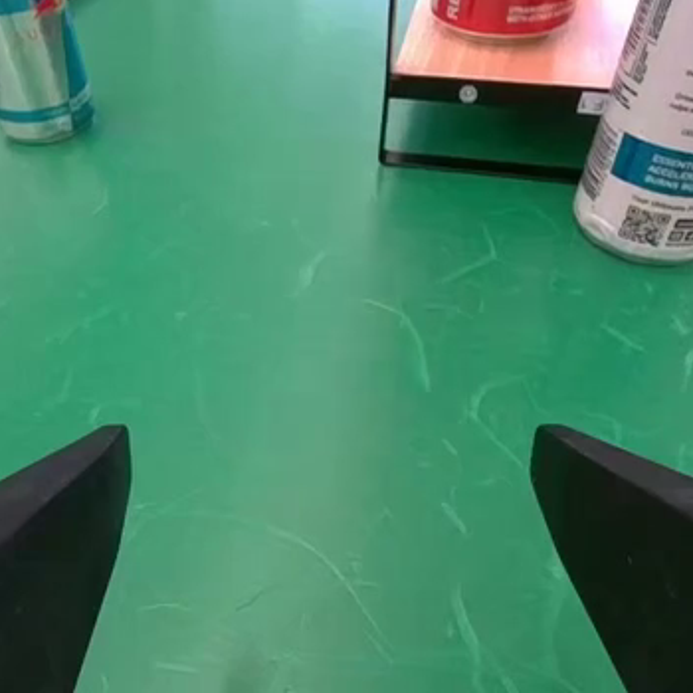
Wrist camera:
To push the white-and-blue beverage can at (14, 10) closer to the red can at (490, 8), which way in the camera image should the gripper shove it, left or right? Right
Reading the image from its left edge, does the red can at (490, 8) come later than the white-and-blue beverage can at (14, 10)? Yes
